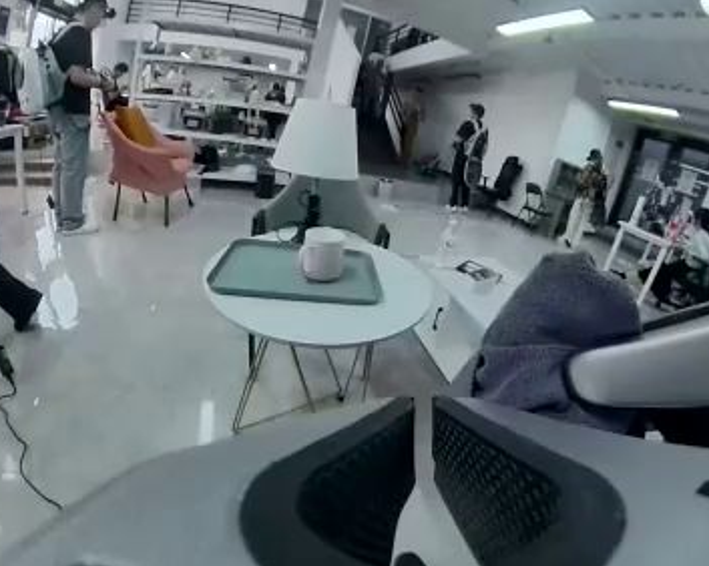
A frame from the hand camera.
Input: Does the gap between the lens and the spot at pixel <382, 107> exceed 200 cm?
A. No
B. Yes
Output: B.
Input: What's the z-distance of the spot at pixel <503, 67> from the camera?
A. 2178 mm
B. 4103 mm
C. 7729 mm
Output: B.
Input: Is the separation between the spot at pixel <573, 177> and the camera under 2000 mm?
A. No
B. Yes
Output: A.
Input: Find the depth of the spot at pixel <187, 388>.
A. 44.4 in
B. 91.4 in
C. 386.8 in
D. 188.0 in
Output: A.
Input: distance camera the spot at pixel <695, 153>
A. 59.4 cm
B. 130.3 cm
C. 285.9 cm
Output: C.
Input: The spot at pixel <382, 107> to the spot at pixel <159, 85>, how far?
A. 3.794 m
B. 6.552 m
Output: A.
